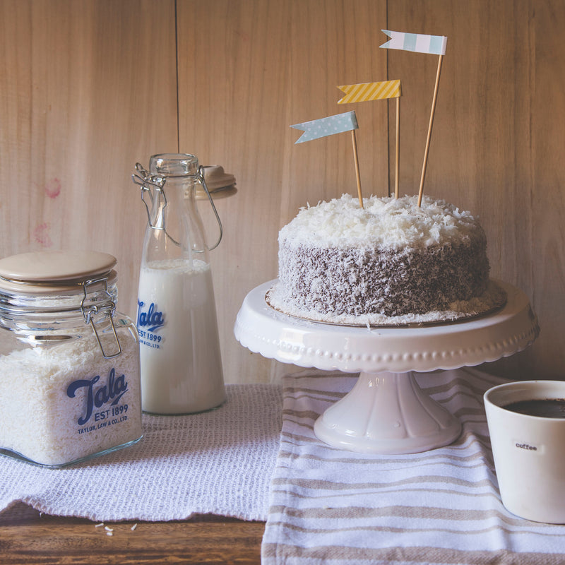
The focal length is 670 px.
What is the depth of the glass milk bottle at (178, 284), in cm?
94.0
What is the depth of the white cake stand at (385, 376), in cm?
78.6
